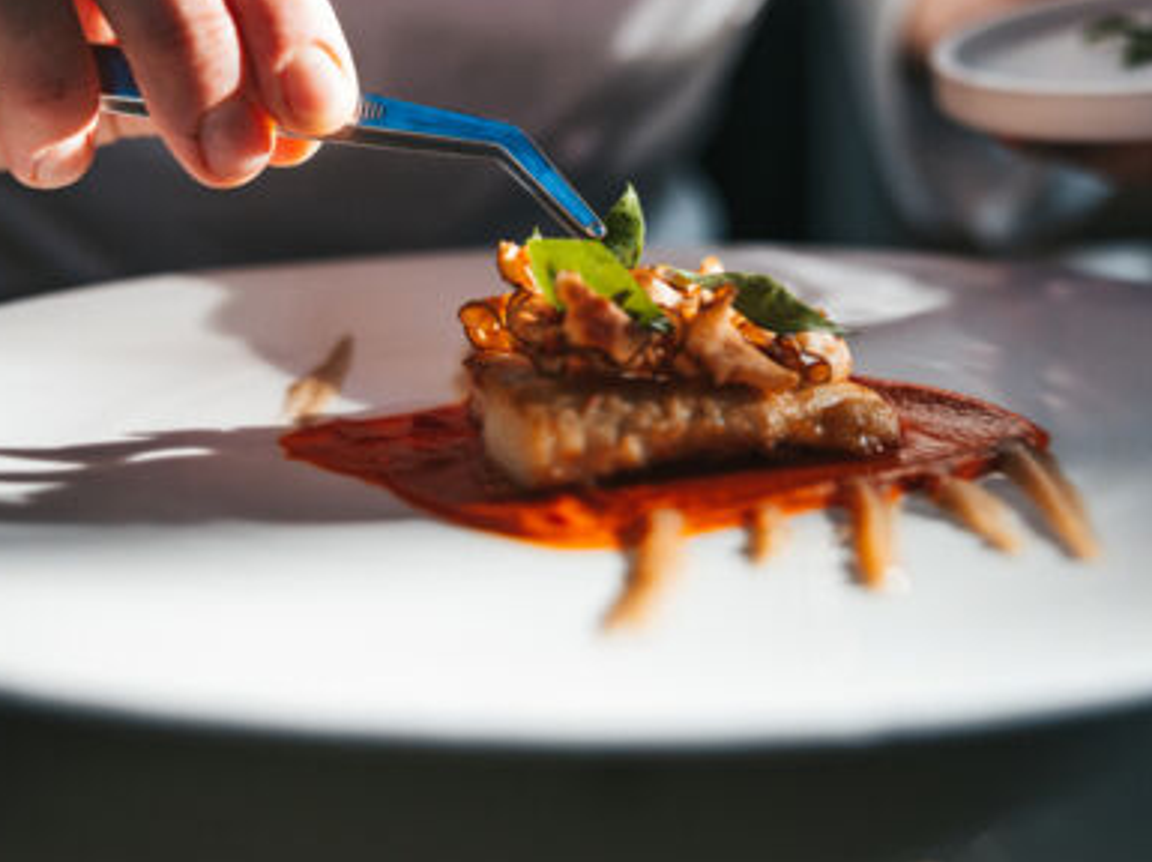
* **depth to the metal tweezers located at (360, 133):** 39.1 cm
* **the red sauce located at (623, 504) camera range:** 37.7 cm
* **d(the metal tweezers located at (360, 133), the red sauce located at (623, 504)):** 8.2 cm
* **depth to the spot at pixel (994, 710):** 27.7 cm
